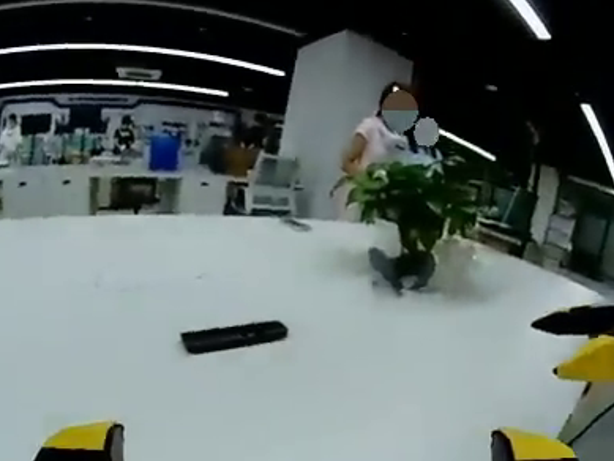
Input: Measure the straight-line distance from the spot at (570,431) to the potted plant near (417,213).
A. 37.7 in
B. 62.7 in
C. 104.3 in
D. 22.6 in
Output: D. 22.6 in
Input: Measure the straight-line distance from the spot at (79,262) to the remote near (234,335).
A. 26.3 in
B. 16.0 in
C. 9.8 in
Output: B. 16.0 in
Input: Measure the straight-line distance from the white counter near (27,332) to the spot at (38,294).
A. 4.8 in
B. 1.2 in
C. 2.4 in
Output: A. 4.8 in
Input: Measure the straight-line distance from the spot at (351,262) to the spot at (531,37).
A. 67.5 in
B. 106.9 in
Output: B. 106.9 in
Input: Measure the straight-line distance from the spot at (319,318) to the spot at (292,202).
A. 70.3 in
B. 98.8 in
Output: B. 98.8 in
